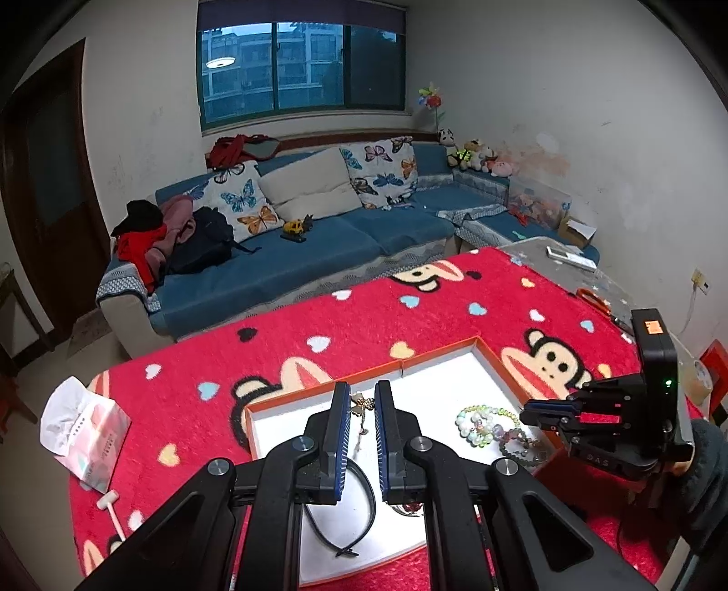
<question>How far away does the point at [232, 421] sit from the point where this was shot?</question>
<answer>Approximately 28.7cm.</answer>
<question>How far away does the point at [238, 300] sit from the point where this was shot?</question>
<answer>Approximately 107.4cm.</answer>
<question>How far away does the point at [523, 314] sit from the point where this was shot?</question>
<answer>Approximately 43.0cm.</answer>
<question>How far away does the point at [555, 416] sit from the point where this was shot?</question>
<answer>Approximately 20.2cm.</answer>
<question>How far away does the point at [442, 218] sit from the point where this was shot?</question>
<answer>Approximately 159.2cm.</answer>
